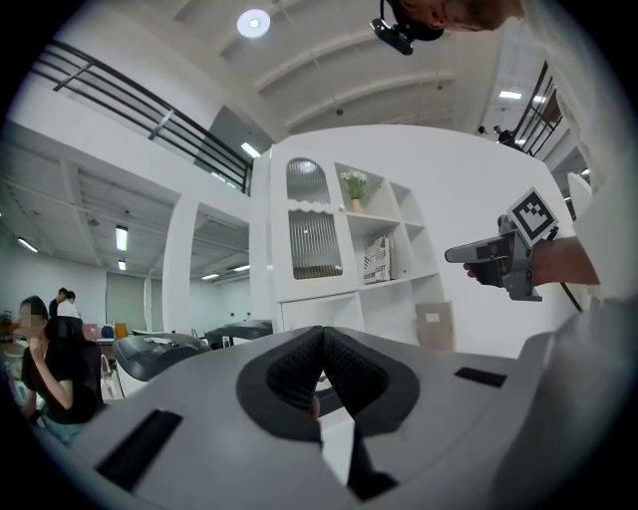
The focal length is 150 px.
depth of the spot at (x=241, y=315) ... 5.468 meters.
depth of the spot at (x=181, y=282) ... 1.072 meters.
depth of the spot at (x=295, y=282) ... 0.447 meters.
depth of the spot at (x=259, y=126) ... 2.808 meters.
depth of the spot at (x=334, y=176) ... 0.652 meters.
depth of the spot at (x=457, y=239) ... 0.852 meters.
